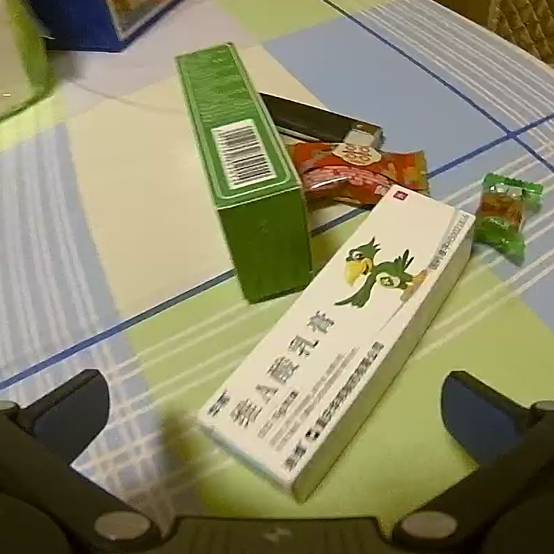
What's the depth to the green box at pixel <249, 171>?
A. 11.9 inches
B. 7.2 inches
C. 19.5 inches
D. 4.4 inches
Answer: B
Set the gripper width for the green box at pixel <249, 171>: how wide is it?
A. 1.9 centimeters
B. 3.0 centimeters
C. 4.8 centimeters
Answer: B
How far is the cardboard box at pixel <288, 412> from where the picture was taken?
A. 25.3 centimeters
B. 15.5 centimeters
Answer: B
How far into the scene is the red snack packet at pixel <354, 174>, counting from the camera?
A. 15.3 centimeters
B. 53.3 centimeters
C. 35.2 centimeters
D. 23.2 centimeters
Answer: D
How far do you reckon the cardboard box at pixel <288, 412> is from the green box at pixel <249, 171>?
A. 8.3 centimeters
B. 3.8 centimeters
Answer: A
